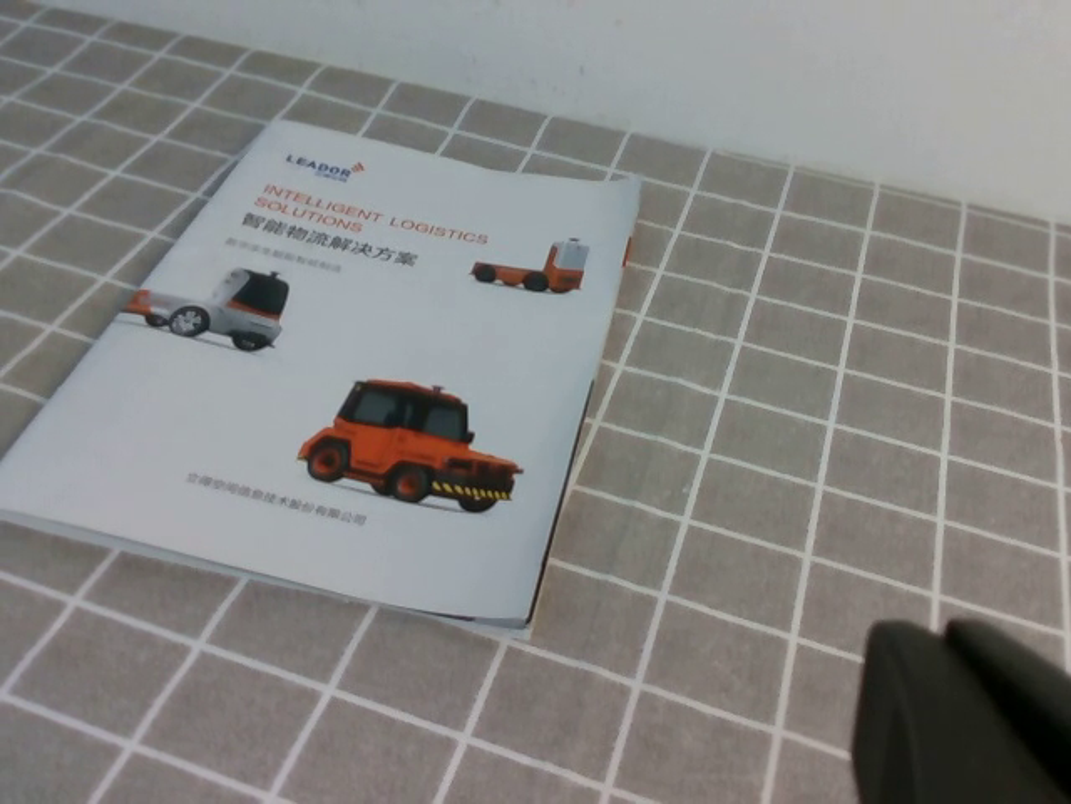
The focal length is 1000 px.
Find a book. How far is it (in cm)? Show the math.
Position in the image: (335, 352)
Endpoints: (124, 308), (586, 408)
Size in the image = sqrt((586 - 124)^2 + (408 - 308)^2) = 473 px
Real size ≈ 22.0 cm
Depth = focal length * real size / size in the image = 1000 * 22.0 / 473 = 46.5 cm
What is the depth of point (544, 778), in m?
0.326
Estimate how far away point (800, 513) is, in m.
0.412
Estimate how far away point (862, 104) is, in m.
0.560
